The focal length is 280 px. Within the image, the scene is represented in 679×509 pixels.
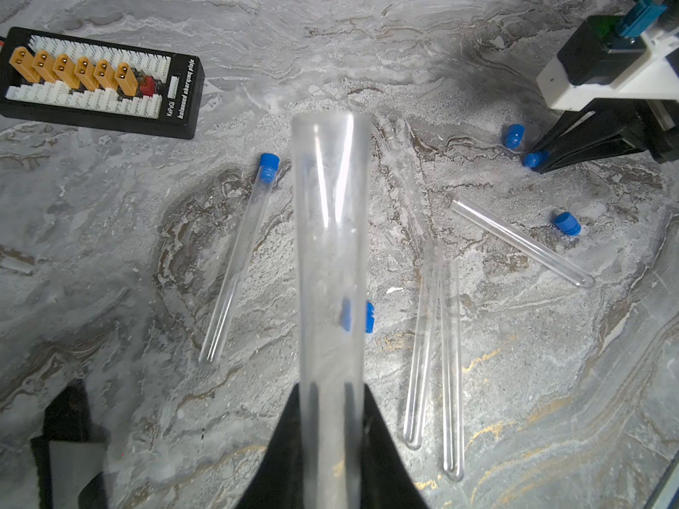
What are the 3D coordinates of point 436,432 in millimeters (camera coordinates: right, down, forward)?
(73, 125, 222)

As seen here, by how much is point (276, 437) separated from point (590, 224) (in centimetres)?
37.1

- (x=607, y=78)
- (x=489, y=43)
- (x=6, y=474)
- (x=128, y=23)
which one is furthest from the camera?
(x=489, y=43)

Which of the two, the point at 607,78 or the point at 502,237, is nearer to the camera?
the point at 607,78

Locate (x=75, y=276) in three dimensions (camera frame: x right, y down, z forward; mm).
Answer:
(-187, 14, 200)

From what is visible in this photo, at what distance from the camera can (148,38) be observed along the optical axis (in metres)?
0.26

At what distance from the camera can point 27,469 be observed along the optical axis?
0.17 m

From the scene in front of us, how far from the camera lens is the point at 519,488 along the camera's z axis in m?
0.22

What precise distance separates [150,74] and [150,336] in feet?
0.65

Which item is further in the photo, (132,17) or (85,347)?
(132,17)

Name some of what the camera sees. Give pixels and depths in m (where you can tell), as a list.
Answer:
- loose tubes [520,242]: 0.278 m
- open tube [330,221]

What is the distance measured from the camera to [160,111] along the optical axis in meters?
0.22

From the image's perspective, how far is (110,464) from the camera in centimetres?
18.0

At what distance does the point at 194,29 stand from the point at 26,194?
198mm

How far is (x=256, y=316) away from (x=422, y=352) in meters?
0.14

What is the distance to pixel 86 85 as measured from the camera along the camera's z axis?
8.52 inches

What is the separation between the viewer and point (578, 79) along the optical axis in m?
0.19

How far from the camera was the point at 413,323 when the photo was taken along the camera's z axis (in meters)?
0.24
